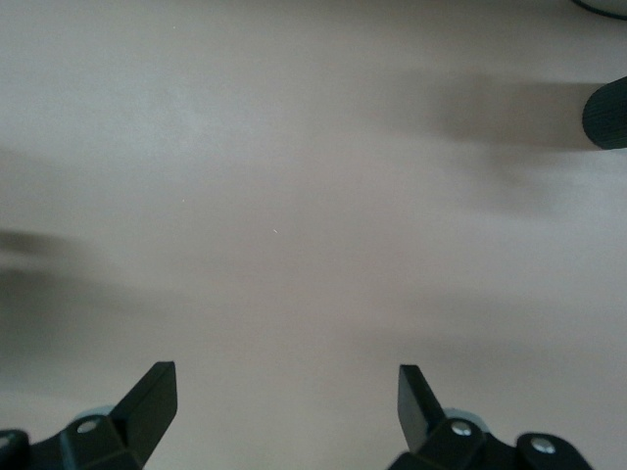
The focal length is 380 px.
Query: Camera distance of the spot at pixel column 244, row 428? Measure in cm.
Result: roughly 62.6 centimeters
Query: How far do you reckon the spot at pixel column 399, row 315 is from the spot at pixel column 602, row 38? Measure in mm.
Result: roughly 496 millimeters
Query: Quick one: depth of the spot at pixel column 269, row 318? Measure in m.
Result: roughly 0.602 meters
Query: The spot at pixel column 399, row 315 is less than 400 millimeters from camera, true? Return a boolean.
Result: false
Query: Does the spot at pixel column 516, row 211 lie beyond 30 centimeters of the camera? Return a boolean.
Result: true
